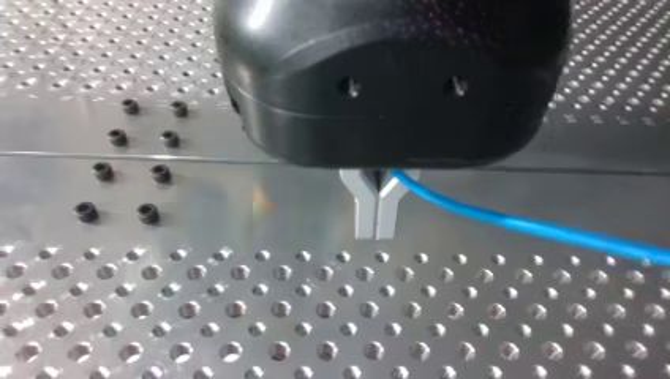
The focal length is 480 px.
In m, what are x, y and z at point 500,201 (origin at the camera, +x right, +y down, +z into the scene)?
(0.092, -0.002, 0.278)

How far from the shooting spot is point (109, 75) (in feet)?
1.087

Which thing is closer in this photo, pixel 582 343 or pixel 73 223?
pixel 582 343

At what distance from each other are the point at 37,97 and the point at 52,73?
0.029m

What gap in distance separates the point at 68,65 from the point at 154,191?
0.481ft

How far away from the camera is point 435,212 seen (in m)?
0.268

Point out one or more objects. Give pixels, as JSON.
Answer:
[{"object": "blue cable", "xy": [520, 226]}]

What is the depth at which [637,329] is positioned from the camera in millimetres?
226

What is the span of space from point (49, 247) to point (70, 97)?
0.126 m

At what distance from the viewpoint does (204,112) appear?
1.022 ft

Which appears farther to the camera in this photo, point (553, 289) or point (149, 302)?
point (553, 289)

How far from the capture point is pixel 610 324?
0.226 meters

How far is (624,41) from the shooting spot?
0.434m

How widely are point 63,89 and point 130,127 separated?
6.3 cm

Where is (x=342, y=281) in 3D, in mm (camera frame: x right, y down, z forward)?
(1, 37, 230)

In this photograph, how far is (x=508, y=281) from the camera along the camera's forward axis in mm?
239

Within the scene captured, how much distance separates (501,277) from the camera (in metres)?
0.240

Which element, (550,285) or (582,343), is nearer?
(582,343)
